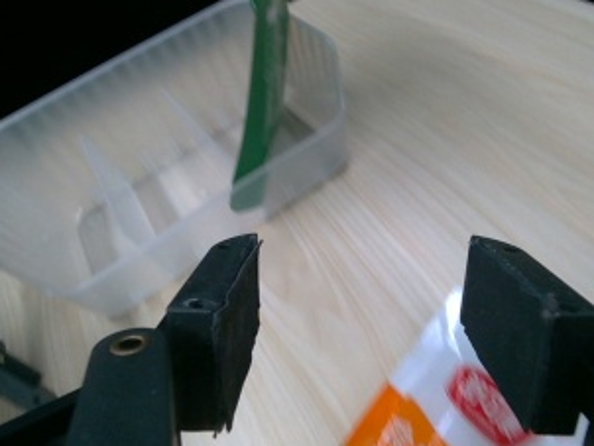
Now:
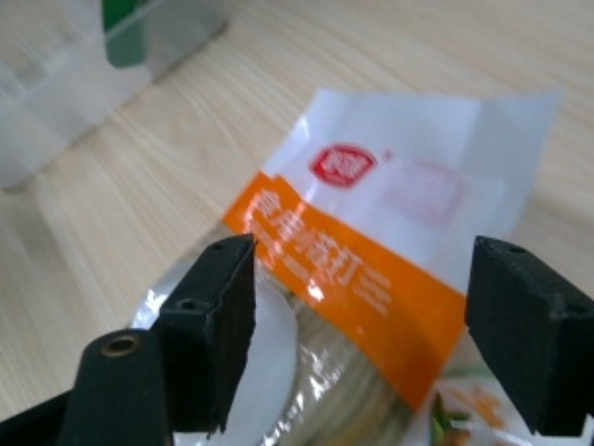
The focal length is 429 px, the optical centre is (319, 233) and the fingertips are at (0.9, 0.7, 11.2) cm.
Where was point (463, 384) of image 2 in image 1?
out of view
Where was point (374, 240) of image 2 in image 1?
out of view
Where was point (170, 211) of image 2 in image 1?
[275, 385]
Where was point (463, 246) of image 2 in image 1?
out of view
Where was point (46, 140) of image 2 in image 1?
[156, 276]
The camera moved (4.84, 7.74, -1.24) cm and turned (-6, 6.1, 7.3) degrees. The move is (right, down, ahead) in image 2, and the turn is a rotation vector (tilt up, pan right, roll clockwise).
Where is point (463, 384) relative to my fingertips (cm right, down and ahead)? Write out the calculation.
Same point in image 1: out of view, so can't triangulate
Estimated depth: about 13.7 cm
Right of the camera = (x - centre x) * depth / focal length = (463 - 319) * 13.7 / 429 = 4.6 cm
Down from the camera = (y - centre y) * depth / focal length = (384 - 233) * 13.7 / 429 = 4.8 cm
From the fingertips = (right, down, depth) - fingertips = (4.6, 4.8, 13.7) - (0.9, 0.7, 11.2) = (3.7, 4.1, 2.5) cm
Between the fingers? no
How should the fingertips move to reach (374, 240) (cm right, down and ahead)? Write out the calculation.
Same point in image 1: out of view, so can't triangulate
Estimated depth: about 16.8 cm
Right of the camera = (x - centre x) * depth / focal length = (374 - 319) * 16.8 / 429 = 2.2 cm
Down from the camera = (y - centre y) * depth / focal length = (240 - 233) * 16.8 / 429 = 0.3 cm
From the fingertips = (right, down, depth) - fingertips = (2.2, 0.3, 16.8) - (0.9, 0.7, 11.2) = (1.3, -0.4, 5.6) cm
Between the fingers? no
